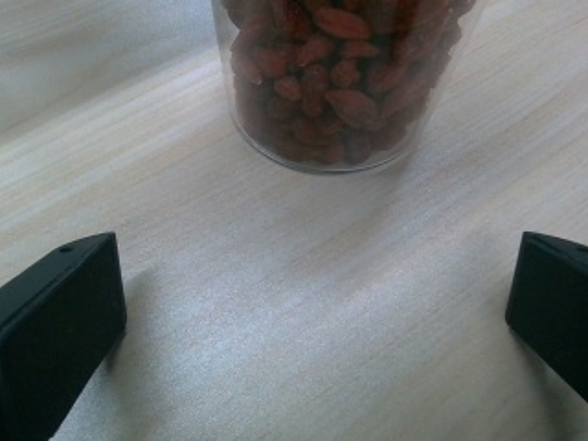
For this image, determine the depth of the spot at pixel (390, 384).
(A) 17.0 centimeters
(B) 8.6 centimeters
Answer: B
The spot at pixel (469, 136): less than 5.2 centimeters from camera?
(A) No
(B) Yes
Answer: A
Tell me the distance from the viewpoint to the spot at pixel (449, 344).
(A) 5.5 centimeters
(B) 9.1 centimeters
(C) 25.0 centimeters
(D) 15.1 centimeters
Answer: B
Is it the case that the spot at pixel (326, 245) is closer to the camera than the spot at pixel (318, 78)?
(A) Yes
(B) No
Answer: B
